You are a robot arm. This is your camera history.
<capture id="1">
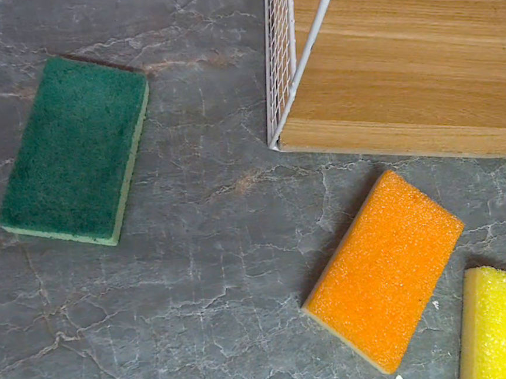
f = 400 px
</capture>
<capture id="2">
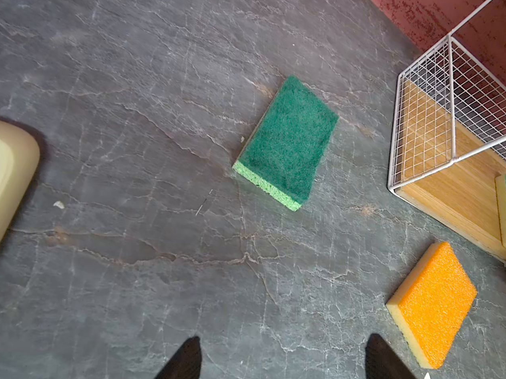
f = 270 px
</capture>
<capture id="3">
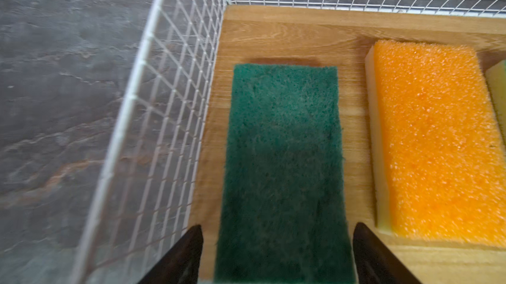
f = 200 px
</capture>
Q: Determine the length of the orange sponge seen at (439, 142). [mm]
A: 116 millimeters
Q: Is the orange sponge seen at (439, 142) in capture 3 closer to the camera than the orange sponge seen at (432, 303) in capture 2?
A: yep
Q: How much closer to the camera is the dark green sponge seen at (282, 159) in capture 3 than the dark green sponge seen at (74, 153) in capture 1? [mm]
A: 145 millimeters
